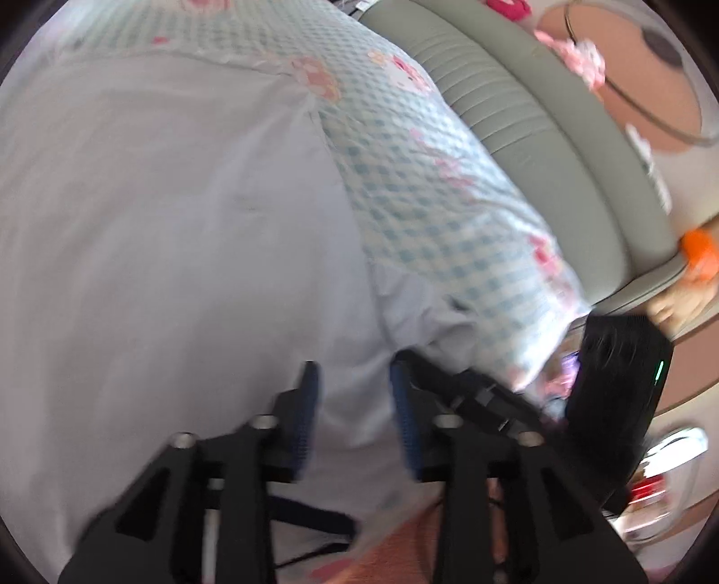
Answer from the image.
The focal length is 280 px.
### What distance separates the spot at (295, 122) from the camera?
Around 0.245m.

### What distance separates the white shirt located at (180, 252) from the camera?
Around 0.126m.

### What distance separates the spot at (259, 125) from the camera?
Around 0.215m.

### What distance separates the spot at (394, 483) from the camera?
Around 0.158m.

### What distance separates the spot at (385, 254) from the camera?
Around 0.253m.

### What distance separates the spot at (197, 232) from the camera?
Around 0.137m.

